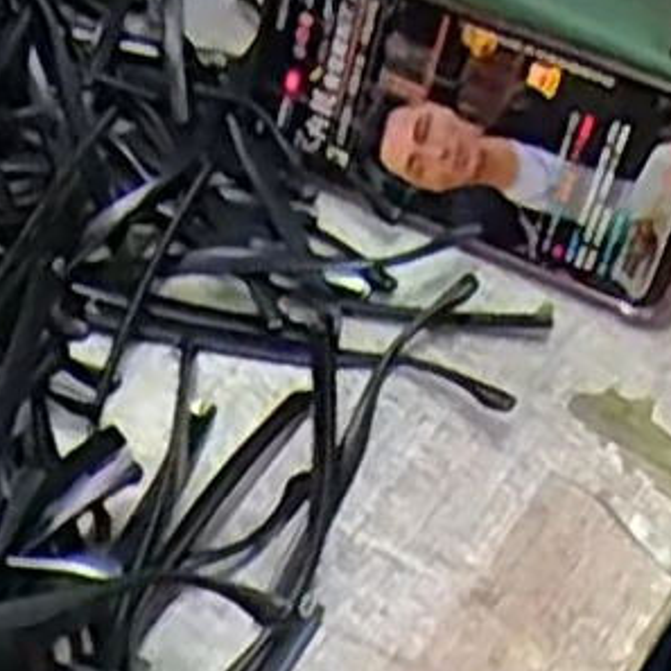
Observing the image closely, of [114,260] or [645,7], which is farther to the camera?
[645,7]

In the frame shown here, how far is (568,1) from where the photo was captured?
55.8cm

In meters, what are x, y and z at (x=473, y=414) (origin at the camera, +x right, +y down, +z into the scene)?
(0.044, 0.025, 0.464)

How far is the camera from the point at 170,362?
1.529 ft

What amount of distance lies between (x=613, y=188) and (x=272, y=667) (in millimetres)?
197

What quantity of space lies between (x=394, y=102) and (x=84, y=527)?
7.18 inches

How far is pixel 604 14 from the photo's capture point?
552 millimetres

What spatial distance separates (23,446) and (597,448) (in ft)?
0.575

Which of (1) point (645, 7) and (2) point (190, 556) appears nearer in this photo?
(2) point (190, 556)

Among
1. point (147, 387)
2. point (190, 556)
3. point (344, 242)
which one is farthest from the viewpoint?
point (344, 242)

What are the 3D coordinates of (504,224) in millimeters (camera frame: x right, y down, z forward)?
(58, -38, 506)

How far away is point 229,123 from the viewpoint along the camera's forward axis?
53.0cm

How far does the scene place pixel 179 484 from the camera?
43.2 centimetres

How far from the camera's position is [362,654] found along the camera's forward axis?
403 millimetres

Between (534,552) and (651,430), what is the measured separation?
6.7 cm

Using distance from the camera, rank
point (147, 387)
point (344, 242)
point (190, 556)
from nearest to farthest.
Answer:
point (190, 556)
point (147, 387)
point (344, 242)

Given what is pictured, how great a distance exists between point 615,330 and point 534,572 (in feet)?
0.348

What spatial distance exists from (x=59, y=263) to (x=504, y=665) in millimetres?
183

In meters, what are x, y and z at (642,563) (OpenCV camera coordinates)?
(0.090, 0.067, 0.429)

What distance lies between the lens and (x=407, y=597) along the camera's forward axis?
417 mm

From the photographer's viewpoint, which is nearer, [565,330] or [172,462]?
[172,462]

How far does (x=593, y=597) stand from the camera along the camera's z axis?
16.56 inches

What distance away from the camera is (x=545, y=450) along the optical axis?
0.456 meters
